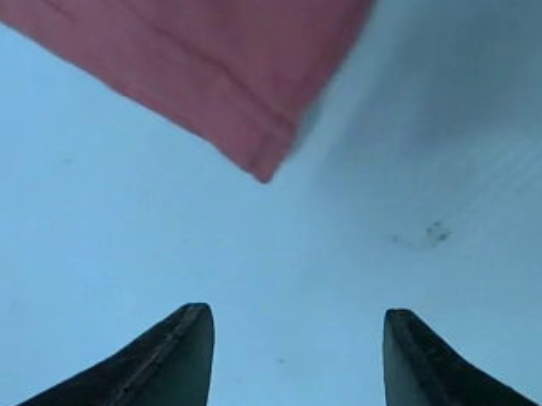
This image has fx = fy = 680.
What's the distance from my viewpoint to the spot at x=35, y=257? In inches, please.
The spot at x=35, y=257 has a depth from the camera of 10.2 inches.
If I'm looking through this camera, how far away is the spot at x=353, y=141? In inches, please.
The depth of the spot at x=353, y=141 is 7.3 inches.
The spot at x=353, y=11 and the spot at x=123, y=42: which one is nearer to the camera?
Out of the spot at x=353, y=11 and the spot at x=123, y=42, closest to the camera is the spot at x=353, y=11.
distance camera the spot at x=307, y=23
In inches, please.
The depth of the spot at x=307, y=23 is 6.6 inches.
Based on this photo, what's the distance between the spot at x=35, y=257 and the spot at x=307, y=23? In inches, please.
The Euclidean distance from the spot at x=35, y=257 to the spot at x=307, y=23 measures 5.8 inches.
